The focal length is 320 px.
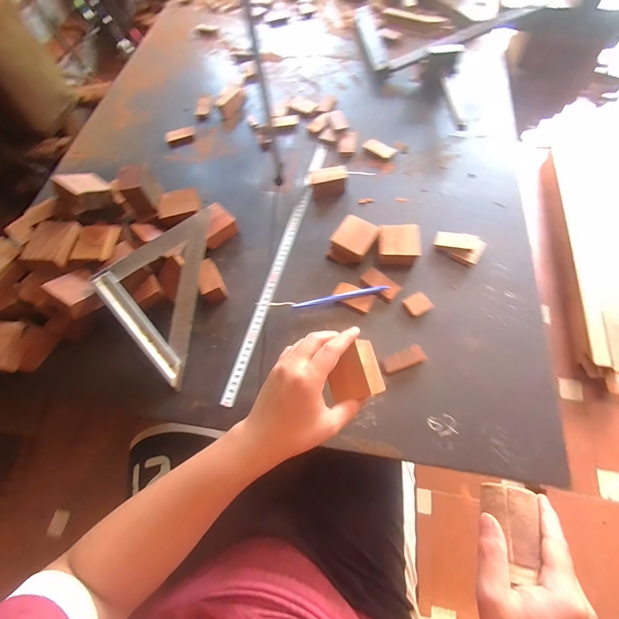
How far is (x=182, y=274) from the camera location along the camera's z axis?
1.479 feet

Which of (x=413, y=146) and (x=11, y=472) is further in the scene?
(x=11, y=472)

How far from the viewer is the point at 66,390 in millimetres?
1205

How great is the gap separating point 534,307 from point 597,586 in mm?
1150

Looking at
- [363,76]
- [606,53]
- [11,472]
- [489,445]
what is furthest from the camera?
[11,472]

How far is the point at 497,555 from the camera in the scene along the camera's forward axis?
0.907 feet

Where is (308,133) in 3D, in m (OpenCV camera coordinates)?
(-0.001, -0.341, 0.614)

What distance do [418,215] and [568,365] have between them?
1.086 metres

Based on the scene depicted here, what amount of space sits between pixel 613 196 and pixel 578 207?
0.500ft

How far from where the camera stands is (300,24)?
2.641 feet

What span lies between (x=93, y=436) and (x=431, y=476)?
133.7 centimetres

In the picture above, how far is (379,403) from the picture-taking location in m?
0.401

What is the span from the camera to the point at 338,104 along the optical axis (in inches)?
25.69

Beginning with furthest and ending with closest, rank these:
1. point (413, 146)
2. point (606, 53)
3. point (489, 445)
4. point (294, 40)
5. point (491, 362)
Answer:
point (606, 53), point (294, 40), point (413, 146), point (491, 362), point (489, 445)

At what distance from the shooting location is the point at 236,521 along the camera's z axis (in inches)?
19.10

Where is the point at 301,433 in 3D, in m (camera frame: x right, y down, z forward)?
(-0.008, 0.118, 0.300)

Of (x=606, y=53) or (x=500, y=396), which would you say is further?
(x=606, y=53)

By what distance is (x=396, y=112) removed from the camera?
2.103 feet

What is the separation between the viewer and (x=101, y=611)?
300mm

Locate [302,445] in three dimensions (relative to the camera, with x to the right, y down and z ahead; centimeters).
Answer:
(-0.6, 13.1, 30.5)

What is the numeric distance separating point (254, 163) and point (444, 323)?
0.441m

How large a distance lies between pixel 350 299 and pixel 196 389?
0.245 metres

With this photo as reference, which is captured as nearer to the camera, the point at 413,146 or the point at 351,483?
the point at 351,483
